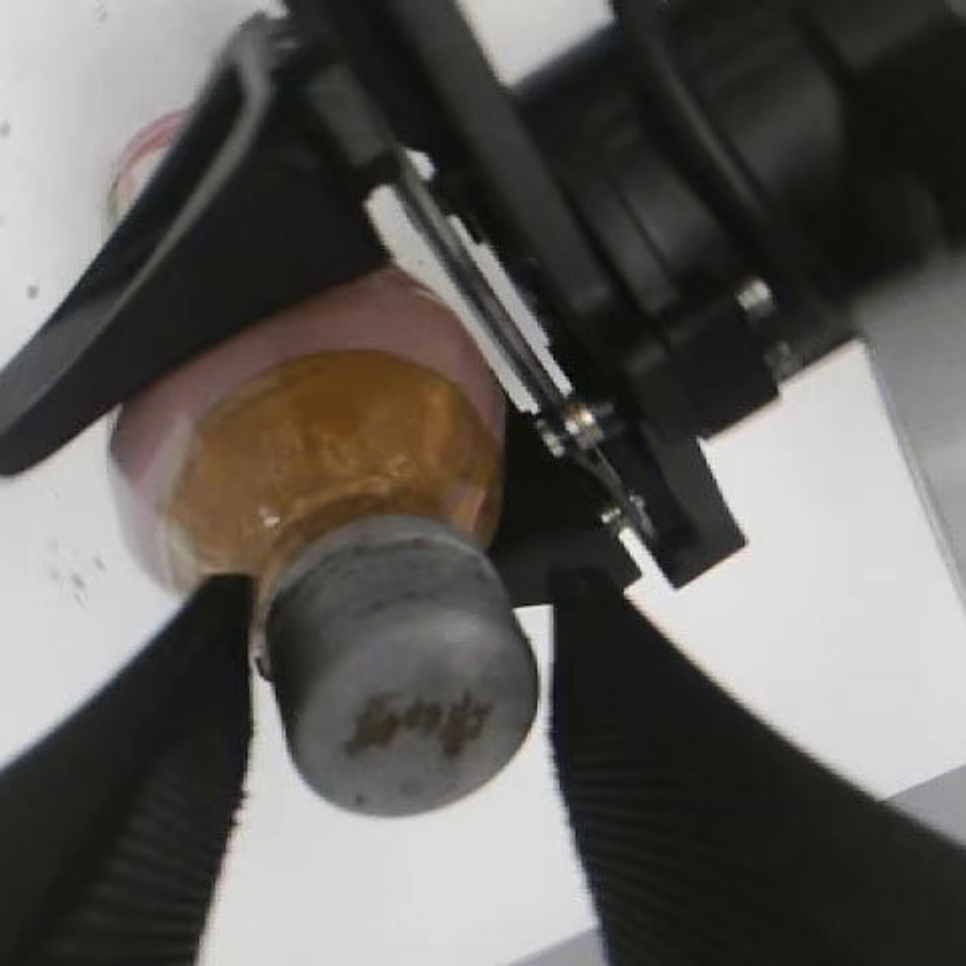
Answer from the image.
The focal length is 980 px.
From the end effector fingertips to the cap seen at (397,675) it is 1.7 cm.
